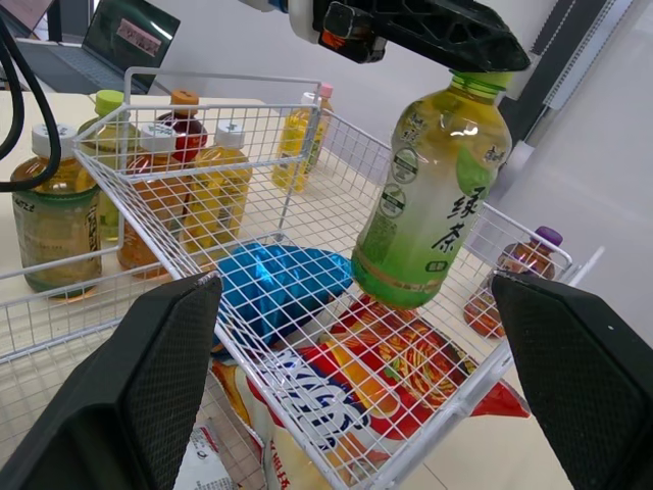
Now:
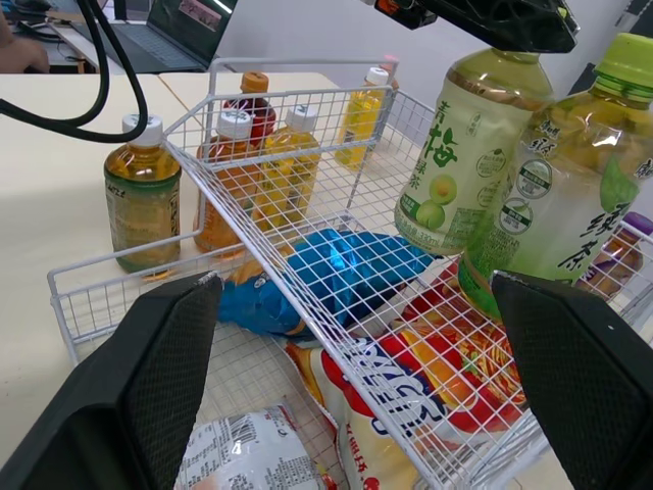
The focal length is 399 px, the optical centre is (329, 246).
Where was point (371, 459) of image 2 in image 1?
[294, 475]
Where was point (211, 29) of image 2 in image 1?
[151, 54]
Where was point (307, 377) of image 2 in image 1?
[233, 396]
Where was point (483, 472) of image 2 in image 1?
[390, 468]
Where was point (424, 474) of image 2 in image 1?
[323, 469]
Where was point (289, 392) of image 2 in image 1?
[215, 414]
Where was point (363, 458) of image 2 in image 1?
[286, 474]
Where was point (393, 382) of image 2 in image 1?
[314, 392]
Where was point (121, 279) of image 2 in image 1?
[28, 298]
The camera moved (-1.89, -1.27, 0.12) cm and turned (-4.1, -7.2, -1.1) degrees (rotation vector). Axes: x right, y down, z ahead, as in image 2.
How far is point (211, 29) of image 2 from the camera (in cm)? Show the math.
Same point in image 1: (151, 54)
Lens distortion: small
Without the rotation = (151, 54) rotated by (4.1, 7.2, 1.1) degrees = (207, 25)
Disparity in x = 207 - 211 = -4 px, too small to triangulate
Depth ~ 108.5 cm
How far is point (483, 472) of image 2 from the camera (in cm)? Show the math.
Same point in image 1: (390, 468)
Lens distortion: small
Without the rotation = (390, 468) rotated by (4.1, 7.2, 1.1) degrees = (435, 439)
Disparity in x = 435 - 483 = -48 px
Pixels from centre = 435 - 329 = 106 px
Depth = (focal length * move right - pixels from centre * move ahead) / disparity = (399 * (-1.89) - 106 * 0.12) / (-48) = (-754.11 - 12.72) / (-48) = -766.83 / (-48) = 16.0 cm
